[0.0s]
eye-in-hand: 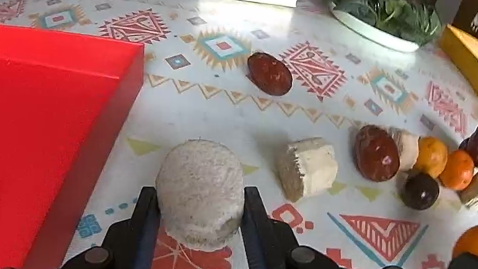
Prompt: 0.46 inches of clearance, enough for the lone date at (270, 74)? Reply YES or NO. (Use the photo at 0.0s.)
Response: NO

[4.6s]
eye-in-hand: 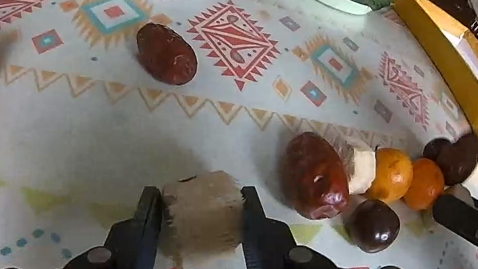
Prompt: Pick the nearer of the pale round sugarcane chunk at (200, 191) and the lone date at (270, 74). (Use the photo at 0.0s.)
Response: The pale round sugarcane chunk

